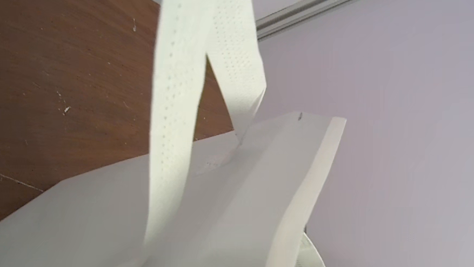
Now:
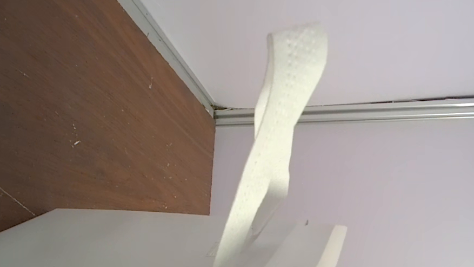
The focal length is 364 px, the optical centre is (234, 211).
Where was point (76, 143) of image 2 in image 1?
[67, 110]
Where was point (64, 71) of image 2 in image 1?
[30, 38]
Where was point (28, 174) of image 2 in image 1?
[24, 152]
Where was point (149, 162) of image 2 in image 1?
hidden
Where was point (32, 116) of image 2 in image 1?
[10, 94]
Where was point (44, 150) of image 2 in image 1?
[34, 125]
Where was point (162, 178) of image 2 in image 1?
hidden
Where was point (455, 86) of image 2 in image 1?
out of view
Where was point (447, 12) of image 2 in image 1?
out of view
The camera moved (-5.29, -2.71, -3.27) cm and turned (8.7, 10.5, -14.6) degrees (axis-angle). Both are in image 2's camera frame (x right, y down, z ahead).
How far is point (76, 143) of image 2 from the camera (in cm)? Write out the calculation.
In image 1: (67, 110)
Lens distortion: small, but non-square pixels can throw off triangulation
Depth ≈ 41.9 cm
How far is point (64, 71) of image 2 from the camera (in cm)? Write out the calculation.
In image 1: (30, 38)
Lens distortion: small, but non-square pixels can throw off triangulation
Depth ≈ 39.9 cm
